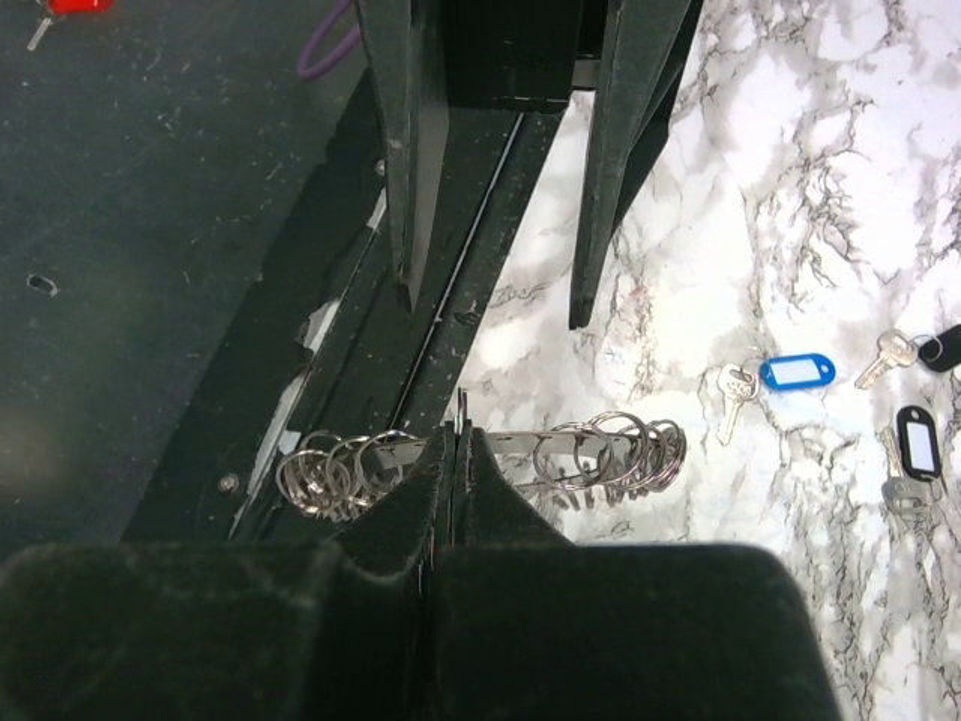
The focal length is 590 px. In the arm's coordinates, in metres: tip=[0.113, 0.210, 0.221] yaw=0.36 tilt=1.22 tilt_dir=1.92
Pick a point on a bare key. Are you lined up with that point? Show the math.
Bare key: at (895, 349)
Spot straight below the gripper: (466, 520)
Gap right in the picture ≈ 0.283 m
Gap up in the picture ≈ 0.106 m
Picture right, in the arm's axes = (cos(yaw), sin(yaw)) = (cos(0.36), sin(0.36)) = (0.936, 0.352)
Picture up, in the arm's axes = (-sin(yaw), cos(yaw)) = (-0.352, 0.936)
Move = gap right × picture right + gap up × picture up = 0.283 × (0.936, 0.352) + 0.106 × (-0.352, 0.936) = (0.228, 0.199) m
New position = tip + move = (0.113, 0.210) + (0.228, 0.199) = (0.341, 0.409) m
Length of the move = √(0.228² + 0.199²) = 0.303 m
Lined up (within 0.02 m)? 0.303 ≥ 0.02, so no
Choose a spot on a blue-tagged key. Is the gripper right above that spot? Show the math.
Blue-tagged key: at (813, 368)
Spot straight below the gripper: (466, 520)
Gap right in the picture ≈ 0.222 m
Gap up in the picture ≈ 0.091 m
Picture right, in the arm's axes = (cos(yaw), sin(yaw)) = (cos(0.36), sin(0.36)) = (0.936, 0.352)
Picture up, in the arm's axes = (-sin(yaw), cos(yaw)) = (-0.352, 0.936)
Move = gap right × picture right + gap up × picture up = 0.222 × (0.936, 0.352) + 0.091 × (-0.352, 0.936) = (0.176, 0.163) m
New position = tip + move = (0.113, 0.210) + (0.176, 0.163) = (0.289, 0.373) m
Length of the move = √(0.176² + 0.163²) = 0.240 m
Lined up (within 0.02 m)? 0.240 ≥ 0.02, so no
